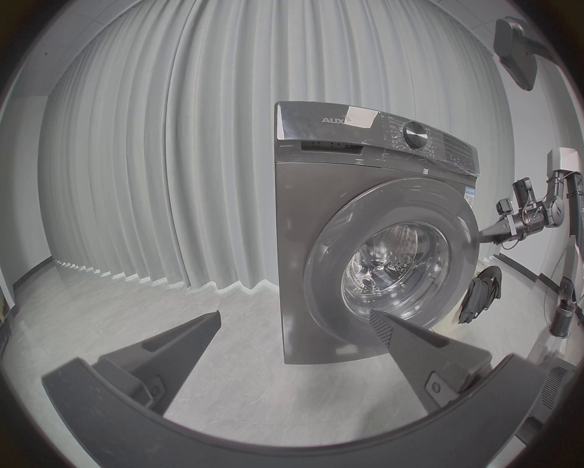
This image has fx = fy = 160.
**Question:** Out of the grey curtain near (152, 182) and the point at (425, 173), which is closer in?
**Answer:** The nearer one is the point at (425, 173).

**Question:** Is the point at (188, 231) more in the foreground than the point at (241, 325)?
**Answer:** Nope.

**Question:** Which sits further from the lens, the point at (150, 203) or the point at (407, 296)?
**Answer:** the point at (150, 203)

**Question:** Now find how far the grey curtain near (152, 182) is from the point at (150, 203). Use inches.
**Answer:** About 5.0 in, straight-line.

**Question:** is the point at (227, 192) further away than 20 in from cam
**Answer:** Yep.

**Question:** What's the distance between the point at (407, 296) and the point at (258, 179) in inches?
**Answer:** Estimated: 32.7 in.

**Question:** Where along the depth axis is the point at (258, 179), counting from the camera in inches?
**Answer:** It's about 32.1 in away.

